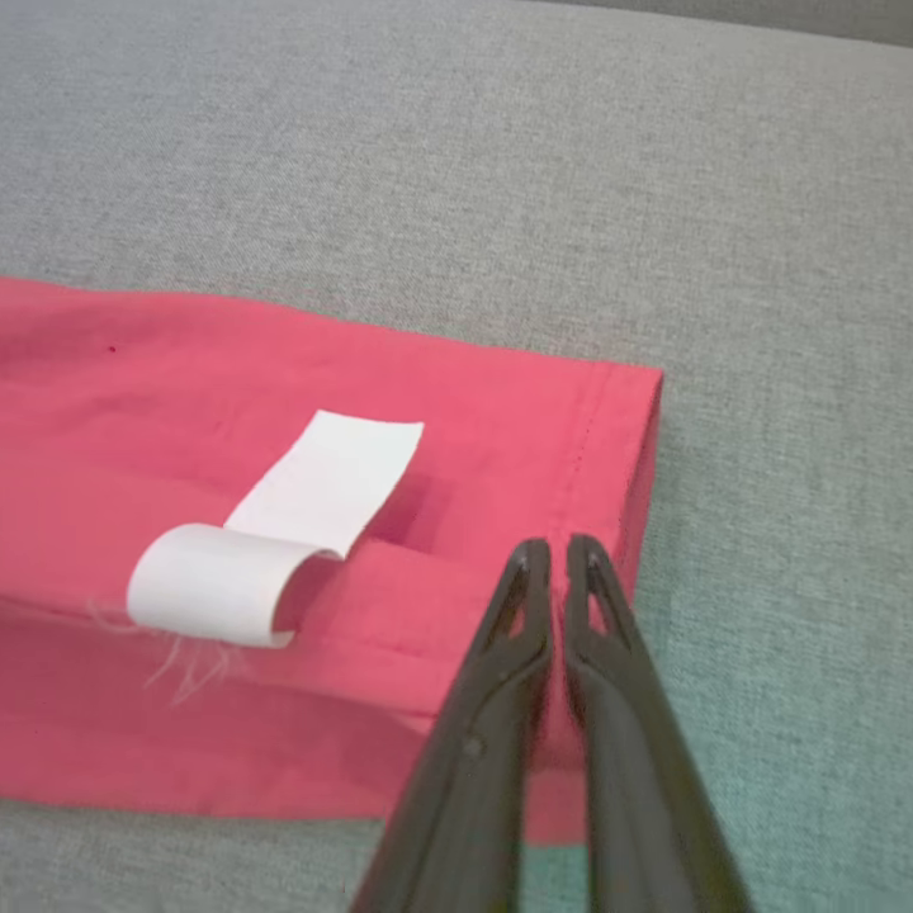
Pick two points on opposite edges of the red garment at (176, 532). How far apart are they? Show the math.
Actual size ≈ 12.9 cm
Edge pixels: (148, 809), (201, 295)
Apparent size = √((201 − 148)² + (809 − 295)²) = 517 px
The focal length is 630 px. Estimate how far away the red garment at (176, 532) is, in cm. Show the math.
Distance = focal length × actual size / apparent size = 630 × 12.9 / 517 = 15.7 cm
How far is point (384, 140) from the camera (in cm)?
20.6
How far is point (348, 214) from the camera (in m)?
0.192
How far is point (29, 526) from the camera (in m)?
0.116
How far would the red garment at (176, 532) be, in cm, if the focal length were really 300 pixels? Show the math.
Distance = focal length × actual size / apparent size = 300 × 12.9 / 517 = 7.5 cm
